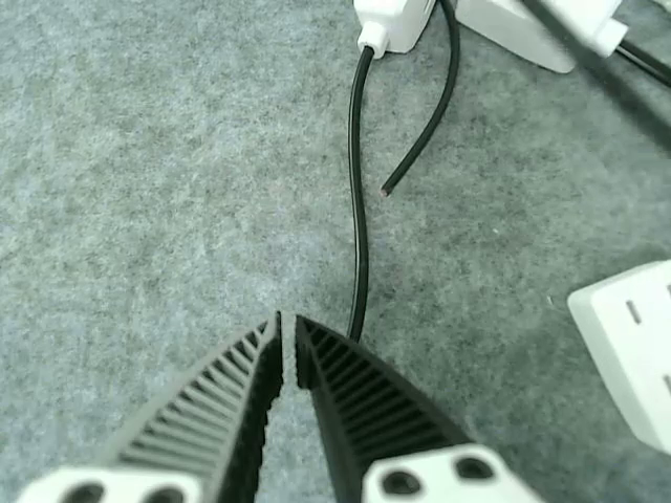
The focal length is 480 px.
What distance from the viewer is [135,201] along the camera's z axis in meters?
0.169

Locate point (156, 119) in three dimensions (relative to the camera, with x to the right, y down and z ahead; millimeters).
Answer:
(-62, -46, 177)

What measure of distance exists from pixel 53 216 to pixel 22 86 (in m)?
0.058

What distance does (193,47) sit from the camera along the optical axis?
0.183m

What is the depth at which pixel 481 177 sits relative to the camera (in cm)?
15.8

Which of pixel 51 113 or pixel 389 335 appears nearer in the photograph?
pixel 389 335

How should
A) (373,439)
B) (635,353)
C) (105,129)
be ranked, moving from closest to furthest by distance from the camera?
(373,439)
(635,353)
(105,129)

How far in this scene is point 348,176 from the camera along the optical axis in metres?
0.163

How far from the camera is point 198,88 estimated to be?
0.586 feet

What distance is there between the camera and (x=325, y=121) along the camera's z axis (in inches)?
6.68

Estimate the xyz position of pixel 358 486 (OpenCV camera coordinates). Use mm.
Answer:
(5, 37, 74)

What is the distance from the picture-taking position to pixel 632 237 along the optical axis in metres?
0.148

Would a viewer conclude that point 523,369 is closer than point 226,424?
No

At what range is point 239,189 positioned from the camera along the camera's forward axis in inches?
6.56

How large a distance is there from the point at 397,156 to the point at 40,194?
12.9 cm

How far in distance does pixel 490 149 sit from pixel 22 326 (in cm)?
16.8

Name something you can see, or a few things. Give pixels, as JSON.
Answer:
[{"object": "black cord", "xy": [359, 210]}]
